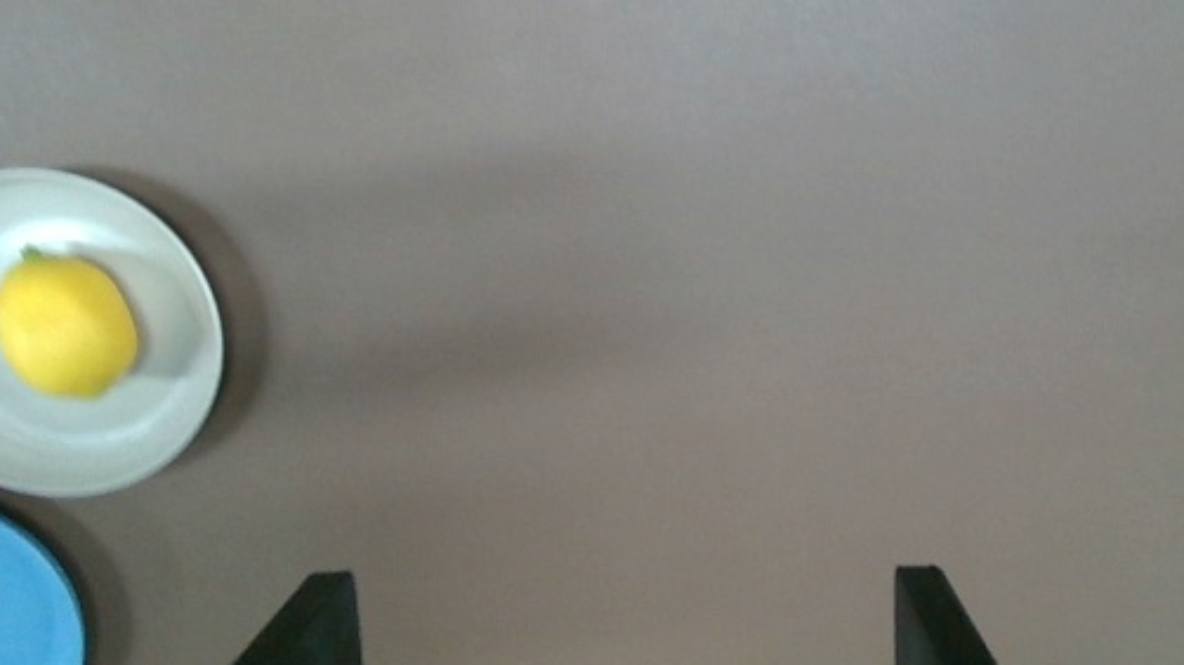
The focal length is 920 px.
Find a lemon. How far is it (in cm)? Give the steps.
Position in the image: (67, 321)
Endpoints: (17, 265), (110, 384)
Apparent size = √((110 − 17)² + (384 − 265)²) = 151 px
Physical size ≈ 8.2 cm
Distance from the camera = focal length × physical size / apparent size = 920 × 8.2 / 151 = 50.0 cm
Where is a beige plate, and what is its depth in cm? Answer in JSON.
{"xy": [173, 387], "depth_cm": 56.0}
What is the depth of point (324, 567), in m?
0.60
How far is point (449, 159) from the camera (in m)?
0.56
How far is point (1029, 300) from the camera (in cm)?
59.6
